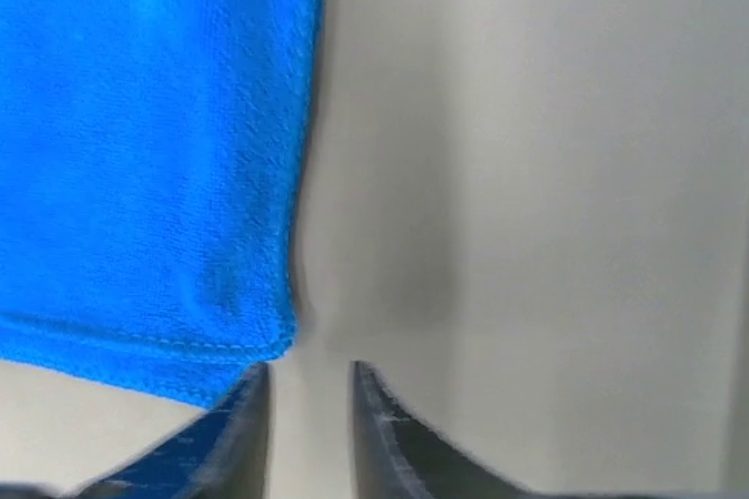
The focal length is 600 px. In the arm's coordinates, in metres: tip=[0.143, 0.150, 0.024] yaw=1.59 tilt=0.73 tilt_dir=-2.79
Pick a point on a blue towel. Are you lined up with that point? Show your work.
Blue towel: at (71, 99)
Spot straight below the gripper: (329, 353)
Error right in the image ≈ -0.071 m
Error up in the image ≈ 0.068 m
Image right, in the arm's axes = (cos(yaw), sin(yaw)) = (cos(1.59), sin(1.59)) = (-0.019, 1.000)
Image up, in the arm's axes = (-sin(yaw), cos(yaw)) = (-1.000, -0.019)
Move = error right * image right + error up * image up = -0.071 * (-0.019, 1.000) + 0.068 * (-1.000, -0.019) = (-0.067, -0.072) m
Goal = tip + move = (0.143, 0.150) + (-0.067, -0.072) = (0.076, 0.078) m
Distance to move = sqrt((-0.067)^2 + (-0.072)^2) = 0.098 m
Lined up (within 0.02 m)? 0.098 >= 0.02, so no
